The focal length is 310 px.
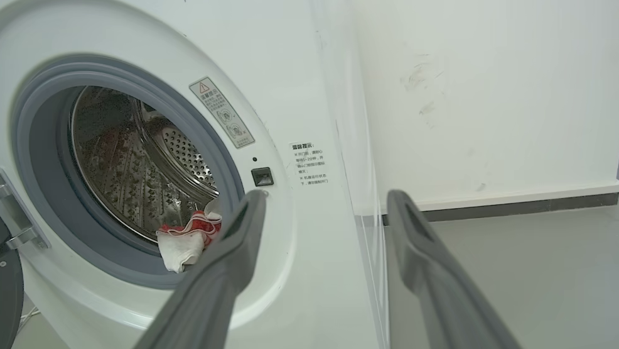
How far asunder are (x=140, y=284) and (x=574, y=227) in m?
1.054

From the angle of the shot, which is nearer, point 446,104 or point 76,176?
point 76,176

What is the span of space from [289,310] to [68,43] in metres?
0.415

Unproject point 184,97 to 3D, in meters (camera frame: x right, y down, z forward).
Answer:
(-0.135, -0.084, 0.342)

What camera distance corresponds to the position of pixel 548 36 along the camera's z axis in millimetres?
730

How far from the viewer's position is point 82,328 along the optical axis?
554 millimetres

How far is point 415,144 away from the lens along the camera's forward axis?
908 mm

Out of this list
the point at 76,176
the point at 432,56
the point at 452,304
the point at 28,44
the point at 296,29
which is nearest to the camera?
the point at 452,304

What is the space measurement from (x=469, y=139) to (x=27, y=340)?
4.726 ft

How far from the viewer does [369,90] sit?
0.879m

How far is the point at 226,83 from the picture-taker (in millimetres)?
321

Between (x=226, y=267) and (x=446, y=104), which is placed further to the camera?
(x=446, y=104)

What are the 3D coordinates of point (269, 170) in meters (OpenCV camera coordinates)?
(-0.046, -0.005, 0.357)

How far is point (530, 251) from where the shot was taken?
779mm

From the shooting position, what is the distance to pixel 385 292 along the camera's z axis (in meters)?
0.660

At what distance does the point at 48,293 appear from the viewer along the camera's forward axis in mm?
526

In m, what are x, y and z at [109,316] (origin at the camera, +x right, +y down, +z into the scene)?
(-0.338, 0.240, 0.521)

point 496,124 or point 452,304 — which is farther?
point 496,124

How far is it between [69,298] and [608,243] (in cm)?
118.3

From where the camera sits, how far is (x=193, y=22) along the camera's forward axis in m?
0.286

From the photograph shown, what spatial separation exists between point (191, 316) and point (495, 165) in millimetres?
985

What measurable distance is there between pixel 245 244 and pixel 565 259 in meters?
0.932

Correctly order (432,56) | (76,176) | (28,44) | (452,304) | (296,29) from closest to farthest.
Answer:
(452,304) < (296,29) < (28,44) < (76,176) < (432,56)
